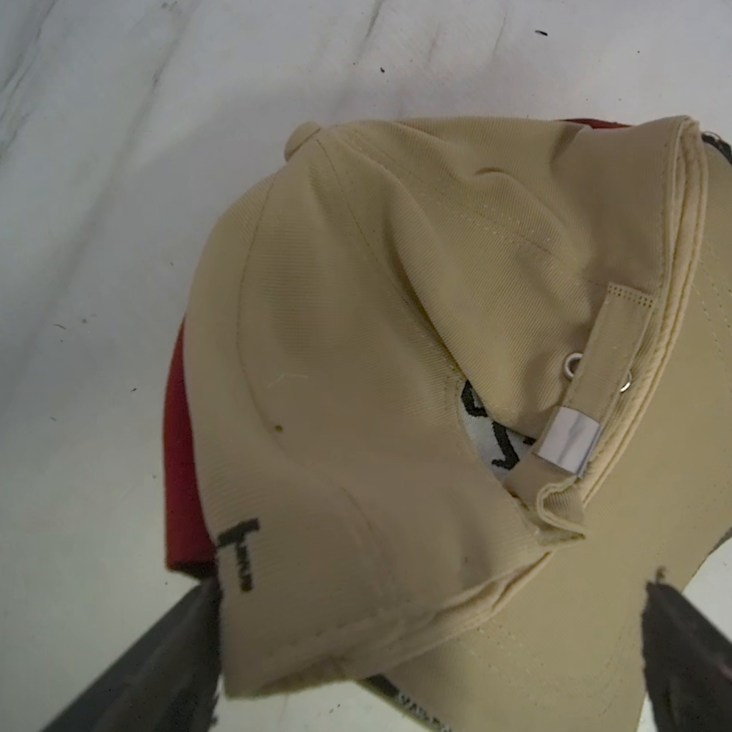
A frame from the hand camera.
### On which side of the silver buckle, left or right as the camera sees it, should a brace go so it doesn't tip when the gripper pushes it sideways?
Right.

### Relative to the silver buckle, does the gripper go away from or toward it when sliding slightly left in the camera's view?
Away from.

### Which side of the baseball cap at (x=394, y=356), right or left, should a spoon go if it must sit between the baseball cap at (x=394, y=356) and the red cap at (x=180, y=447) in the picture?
Left.

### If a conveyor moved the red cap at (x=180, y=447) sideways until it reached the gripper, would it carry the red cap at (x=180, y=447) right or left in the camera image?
Right.

